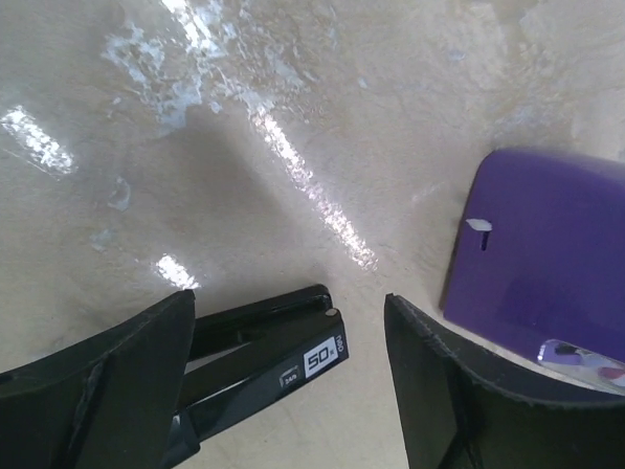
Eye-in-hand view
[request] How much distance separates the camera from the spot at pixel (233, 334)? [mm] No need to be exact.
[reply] About 203 millimetres
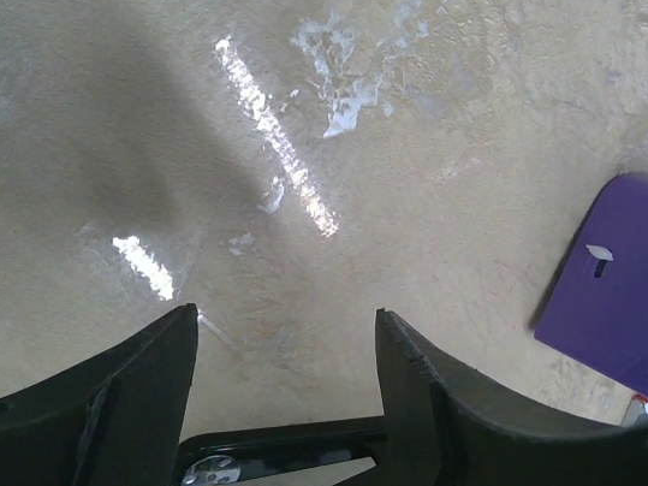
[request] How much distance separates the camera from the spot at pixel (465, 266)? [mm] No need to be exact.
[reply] About 243 millimetres
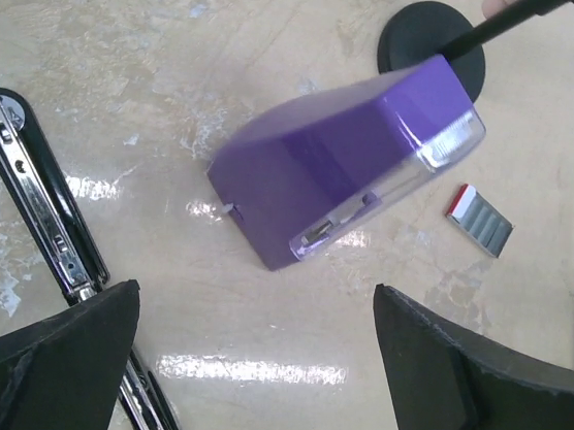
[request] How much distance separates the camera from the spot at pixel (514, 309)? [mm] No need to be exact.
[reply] About 418 millimetres
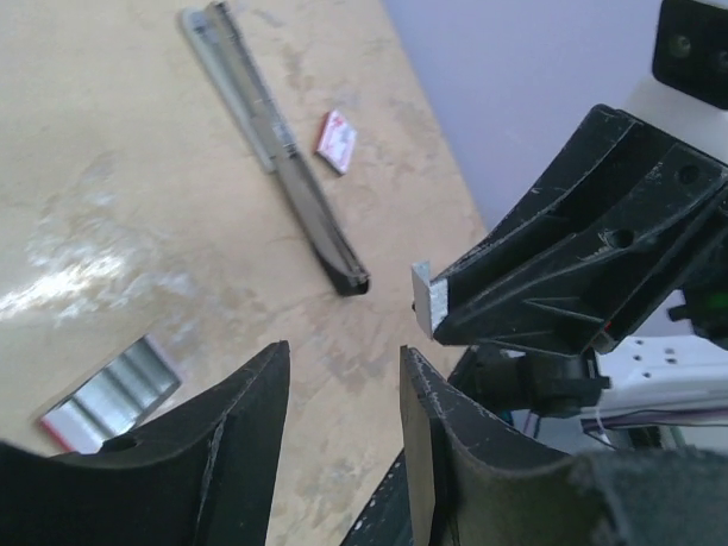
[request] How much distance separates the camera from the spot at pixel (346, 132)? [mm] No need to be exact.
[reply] About 513 millimetres
